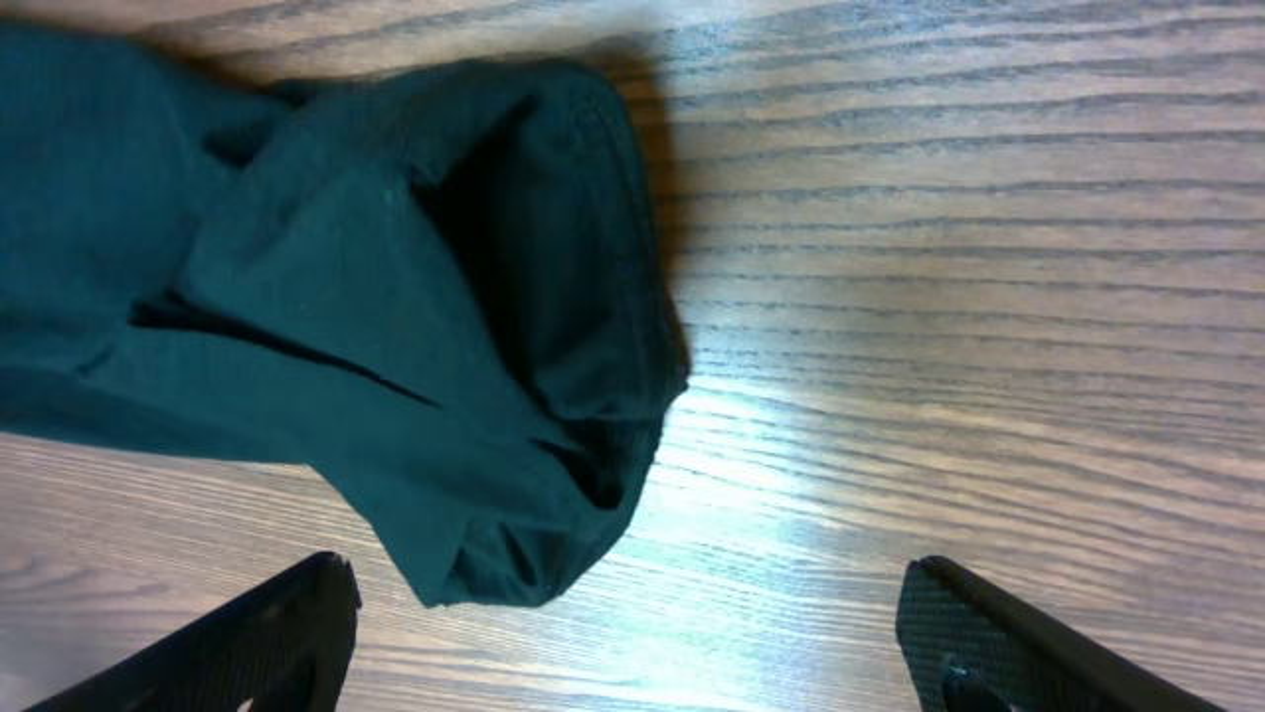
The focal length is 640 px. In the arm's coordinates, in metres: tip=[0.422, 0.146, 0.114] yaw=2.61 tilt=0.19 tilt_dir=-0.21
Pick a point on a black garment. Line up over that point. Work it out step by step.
Black garment: at (331, 279)
Spot straight below the gripper: (697, 288)
Gap right in the picture ≈ -0.107 m
Gap up in the picture ≈ 0.005 m
Picture right, in the arm's axes = (cos(yaw), sin(yaw)) = (cos(2.61), sin(2.61)) = (-0.862, 0.507)
Picture up, in the arm's axes = (-sin(yaw), cos(yaw)) = (-0.507, -0.862)
Move = gap right × picture right + gap up × picture up = -0.107 × (-0.862, 0.507) + 0.005 × (-0.507, -0.862) = (0.090, -0.059) m
Goal = tip + move = (0.422, 0.146) + (0.090, -0.059) = (0.512, 0.087) m
Length of the move = √(0.090² + (-0.059)²) = 0.108 m
Lined up already (within 0.02 m)? 0.108 ≥ 0.02, so no
